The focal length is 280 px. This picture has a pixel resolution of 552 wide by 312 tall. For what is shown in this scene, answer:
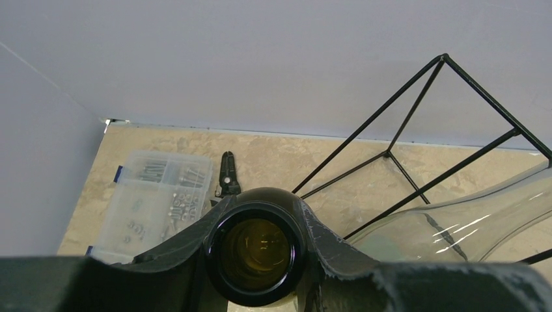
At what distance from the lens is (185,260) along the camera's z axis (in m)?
0.068

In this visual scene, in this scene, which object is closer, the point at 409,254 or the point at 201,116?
the point at 409,254

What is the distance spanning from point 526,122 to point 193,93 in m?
0.460

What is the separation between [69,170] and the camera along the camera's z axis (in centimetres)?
46.9

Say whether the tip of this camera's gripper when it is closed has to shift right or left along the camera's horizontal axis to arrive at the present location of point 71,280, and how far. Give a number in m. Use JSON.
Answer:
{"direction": "left", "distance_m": 0.017}

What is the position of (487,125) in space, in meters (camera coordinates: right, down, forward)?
(0.289, -0.044, 0.385)

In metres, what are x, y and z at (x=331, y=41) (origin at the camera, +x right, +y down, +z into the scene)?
(0.055, -0.123, 0.296)

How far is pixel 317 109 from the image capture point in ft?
1.331

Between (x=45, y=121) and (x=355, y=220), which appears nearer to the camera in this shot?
(x=355, y=220)

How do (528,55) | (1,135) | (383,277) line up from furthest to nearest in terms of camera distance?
1. (1,135)
2. (528,55)
3. (383,277)

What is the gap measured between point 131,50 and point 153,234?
0.242 meters

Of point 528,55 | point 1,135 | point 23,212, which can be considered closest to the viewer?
point 528,55

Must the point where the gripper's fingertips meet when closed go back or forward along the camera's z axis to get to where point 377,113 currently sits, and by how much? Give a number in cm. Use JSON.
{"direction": "forward", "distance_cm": 13.6}

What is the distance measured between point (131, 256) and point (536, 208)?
1.399 ft

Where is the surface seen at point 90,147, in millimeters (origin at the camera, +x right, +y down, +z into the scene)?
(-344, -18, 505)

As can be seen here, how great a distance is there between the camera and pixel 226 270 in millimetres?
91

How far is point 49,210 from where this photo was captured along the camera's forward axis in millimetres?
437

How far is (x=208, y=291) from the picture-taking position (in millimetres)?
79

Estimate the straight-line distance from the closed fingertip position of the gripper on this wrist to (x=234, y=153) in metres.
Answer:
0.318

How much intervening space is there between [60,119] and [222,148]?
0.264 m

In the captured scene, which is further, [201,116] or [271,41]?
[201,116]

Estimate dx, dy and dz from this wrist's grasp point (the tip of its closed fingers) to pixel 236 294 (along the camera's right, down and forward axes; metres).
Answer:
(-0.006, 0.019, -0.060)

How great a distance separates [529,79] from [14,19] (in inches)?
23.07

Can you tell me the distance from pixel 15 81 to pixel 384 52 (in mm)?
482

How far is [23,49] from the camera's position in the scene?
0.370 meters

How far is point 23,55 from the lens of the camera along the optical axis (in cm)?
38.1

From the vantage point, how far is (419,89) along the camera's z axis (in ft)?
1.126
